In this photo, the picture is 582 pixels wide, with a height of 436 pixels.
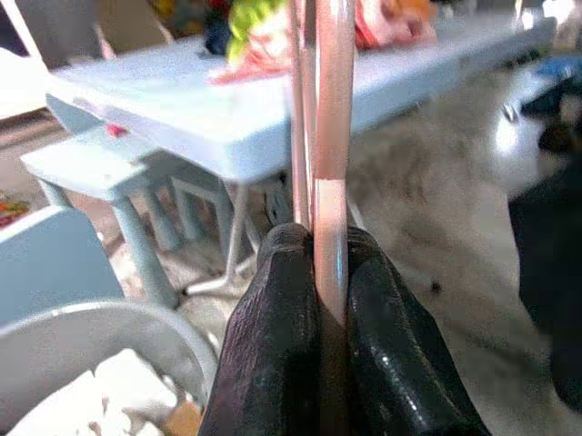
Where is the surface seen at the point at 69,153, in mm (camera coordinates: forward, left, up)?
(1134, 690, 204)

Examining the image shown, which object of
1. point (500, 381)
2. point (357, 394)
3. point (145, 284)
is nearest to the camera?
point (357, 394)

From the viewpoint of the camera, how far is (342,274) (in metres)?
0.070

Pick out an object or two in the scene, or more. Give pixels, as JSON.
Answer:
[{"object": "thin pink hanger", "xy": [331, 136]}]

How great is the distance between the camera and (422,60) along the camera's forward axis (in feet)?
1.631

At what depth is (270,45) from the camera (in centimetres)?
52.0

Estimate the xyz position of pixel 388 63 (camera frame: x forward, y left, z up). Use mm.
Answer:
(502, -134, 214)

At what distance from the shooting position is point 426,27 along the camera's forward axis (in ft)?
1.889

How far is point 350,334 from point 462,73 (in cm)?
58.6

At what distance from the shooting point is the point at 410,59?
50.8 cm

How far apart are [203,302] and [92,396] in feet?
2.606

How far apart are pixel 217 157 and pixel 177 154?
9.6 centimetres

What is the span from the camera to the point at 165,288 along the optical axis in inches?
43.22

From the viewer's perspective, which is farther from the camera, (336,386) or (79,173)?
(79,173)

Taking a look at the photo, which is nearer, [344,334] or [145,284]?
[344,334]

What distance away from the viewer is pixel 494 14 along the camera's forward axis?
0.791 m

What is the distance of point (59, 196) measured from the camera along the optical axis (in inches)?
45.73

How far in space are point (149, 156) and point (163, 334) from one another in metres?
0.772
